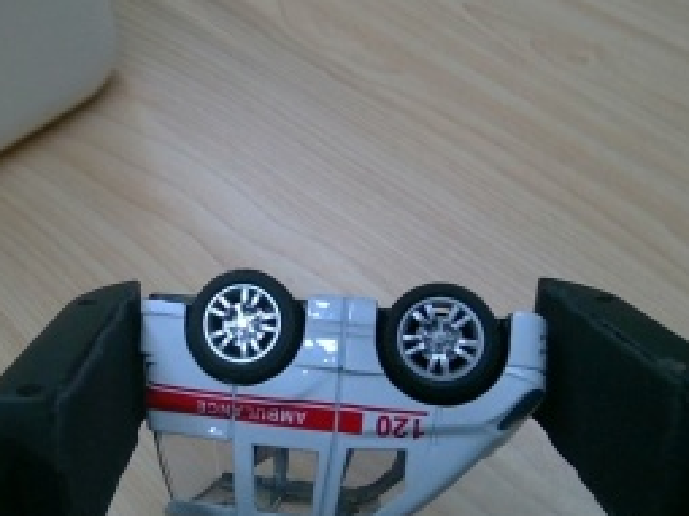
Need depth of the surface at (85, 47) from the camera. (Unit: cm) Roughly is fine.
Around 22 cm.
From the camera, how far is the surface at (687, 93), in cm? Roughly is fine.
Around 28 cm.
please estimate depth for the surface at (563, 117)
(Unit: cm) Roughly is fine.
Around 26 cm.
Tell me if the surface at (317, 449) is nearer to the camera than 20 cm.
Yes.
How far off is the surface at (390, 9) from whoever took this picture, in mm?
Around 296 mm.
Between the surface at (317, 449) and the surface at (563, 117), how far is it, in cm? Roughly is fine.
Around 22 cm.
